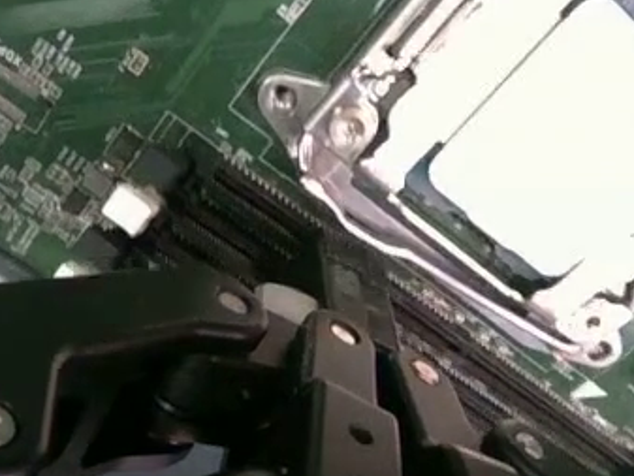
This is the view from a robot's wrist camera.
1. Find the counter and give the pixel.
I can't see the counter here.
2. What's the camera depth reading for the point at 207,260? A rough figure will do.
I'd estimate 16 cm.
3. What's the range from the camera to the socket at pixel 567,119? A rough figure will do.
14 cm or so.
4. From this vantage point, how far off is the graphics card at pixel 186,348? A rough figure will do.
I can't find the graphics card in this picture.
5. What is the Euclidean distance between the board at pixel 155,4 and the point at 612,164? A rough figure will do.
I get 9 cm.
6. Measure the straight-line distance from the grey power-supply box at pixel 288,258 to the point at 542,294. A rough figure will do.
This photo doesn't show any grey power-supply box.
